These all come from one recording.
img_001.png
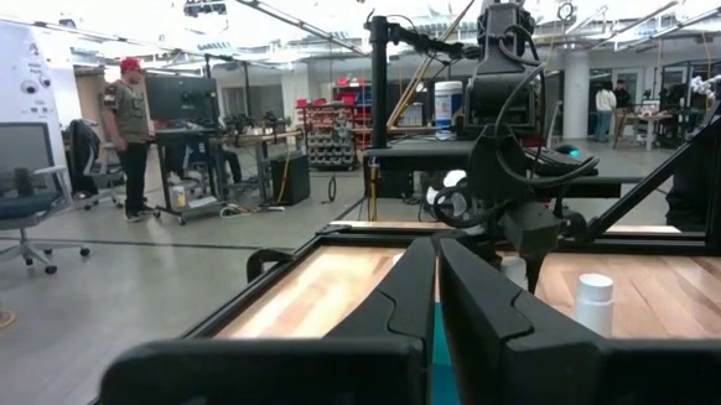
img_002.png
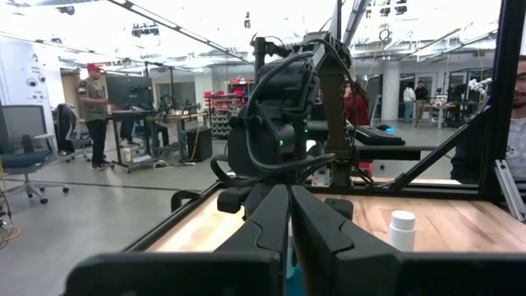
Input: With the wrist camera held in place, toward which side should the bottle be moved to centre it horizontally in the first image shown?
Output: Left.
